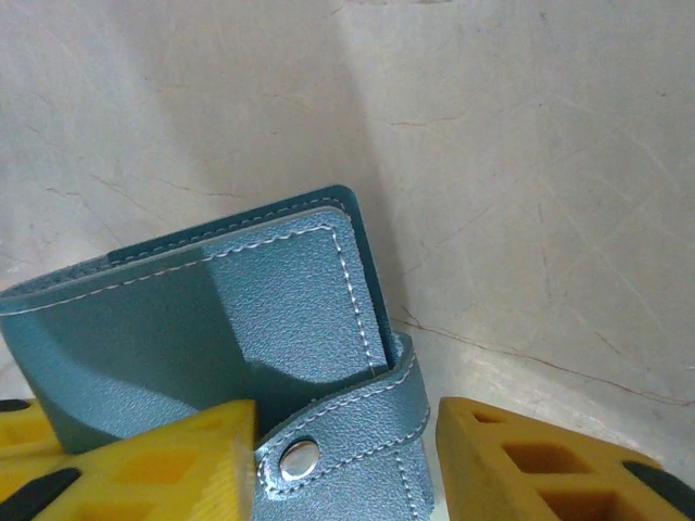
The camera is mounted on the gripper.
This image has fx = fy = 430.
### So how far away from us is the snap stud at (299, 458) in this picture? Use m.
approx. 0.088m

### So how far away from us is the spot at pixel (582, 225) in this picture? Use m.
approx. 0.091m

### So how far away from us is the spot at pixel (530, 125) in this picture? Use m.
approx. 0.092m

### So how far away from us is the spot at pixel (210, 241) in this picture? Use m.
approx. 0.080m

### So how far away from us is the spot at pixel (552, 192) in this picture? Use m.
approx. 0.093m

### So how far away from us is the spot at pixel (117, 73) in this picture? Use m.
approx. 0.158m

